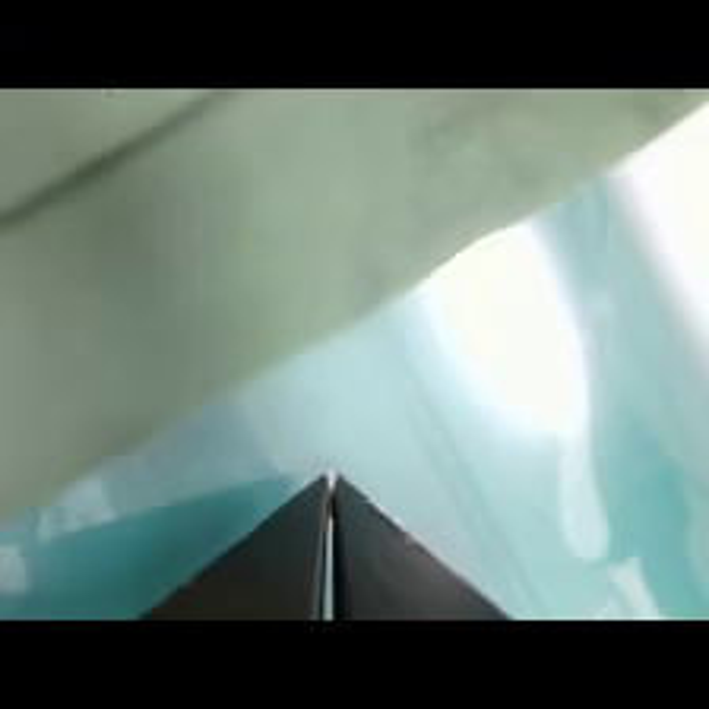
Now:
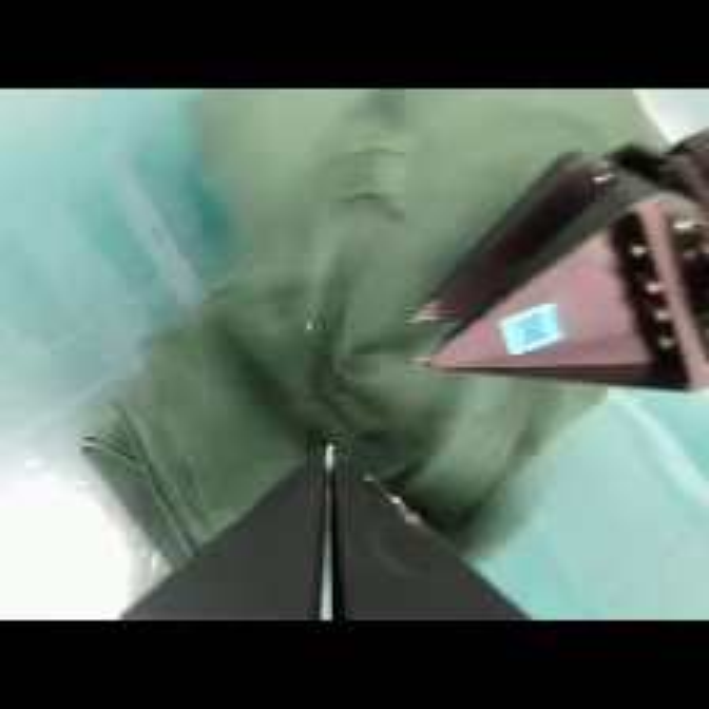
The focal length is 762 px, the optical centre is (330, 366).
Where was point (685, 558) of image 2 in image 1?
out of view
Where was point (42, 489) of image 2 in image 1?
out of view
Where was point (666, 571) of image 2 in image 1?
out of view
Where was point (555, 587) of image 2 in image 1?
out of view
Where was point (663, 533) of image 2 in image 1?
out of view
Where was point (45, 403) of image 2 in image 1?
out of view
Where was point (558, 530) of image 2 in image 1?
out of view
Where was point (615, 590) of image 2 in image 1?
out of view
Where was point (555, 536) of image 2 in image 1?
out of view
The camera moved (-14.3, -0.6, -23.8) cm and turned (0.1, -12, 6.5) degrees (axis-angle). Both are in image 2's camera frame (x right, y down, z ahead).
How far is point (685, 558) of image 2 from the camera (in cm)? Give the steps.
Same point in image 1: out of view, so can't triangulate
Depth ≈ 42.0 cm
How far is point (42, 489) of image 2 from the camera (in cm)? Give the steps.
Same point in image 1: out of view, so can't triangulate
Depth ≈ 35.9 cm
